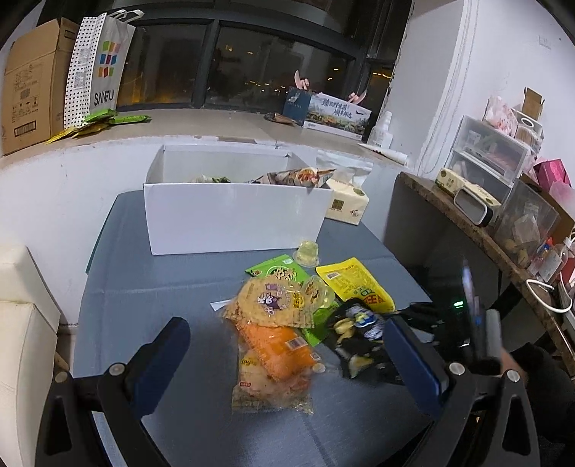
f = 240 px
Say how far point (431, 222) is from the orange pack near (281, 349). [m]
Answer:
About 1.095 meters
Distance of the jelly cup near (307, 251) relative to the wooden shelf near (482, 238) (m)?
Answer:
About 0.490 meters
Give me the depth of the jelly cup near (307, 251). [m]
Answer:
About 0.378 meters
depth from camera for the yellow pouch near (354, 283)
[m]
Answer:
About 0.348 meters
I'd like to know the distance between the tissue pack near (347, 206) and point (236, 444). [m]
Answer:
About 0.476 meters
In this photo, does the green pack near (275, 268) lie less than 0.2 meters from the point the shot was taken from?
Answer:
No
